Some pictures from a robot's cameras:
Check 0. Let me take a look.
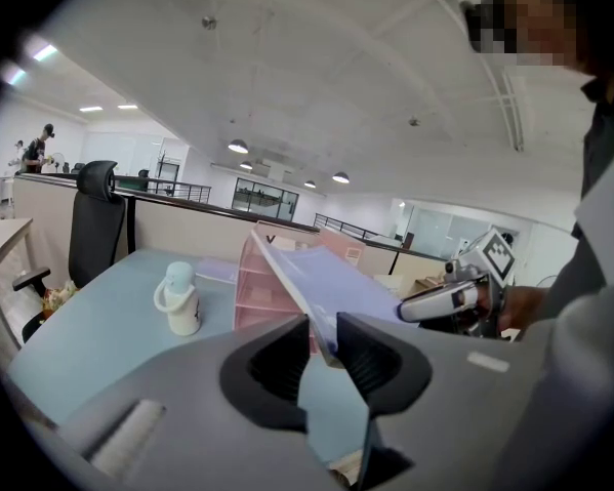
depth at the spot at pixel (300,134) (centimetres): 393
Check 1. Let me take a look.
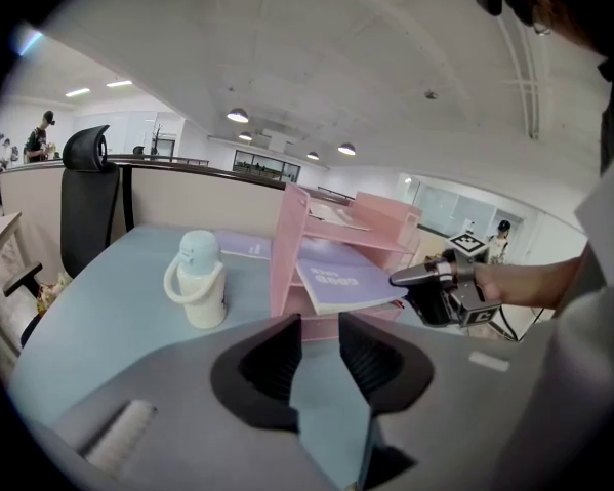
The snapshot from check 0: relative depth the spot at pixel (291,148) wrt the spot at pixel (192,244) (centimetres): 410
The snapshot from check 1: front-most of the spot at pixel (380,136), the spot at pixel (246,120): spot at pixel (246,120)
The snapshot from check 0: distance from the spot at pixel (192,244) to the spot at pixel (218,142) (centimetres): 595
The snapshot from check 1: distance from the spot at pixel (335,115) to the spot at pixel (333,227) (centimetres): 503
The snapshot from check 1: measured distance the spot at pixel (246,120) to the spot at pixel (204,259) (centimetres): 415
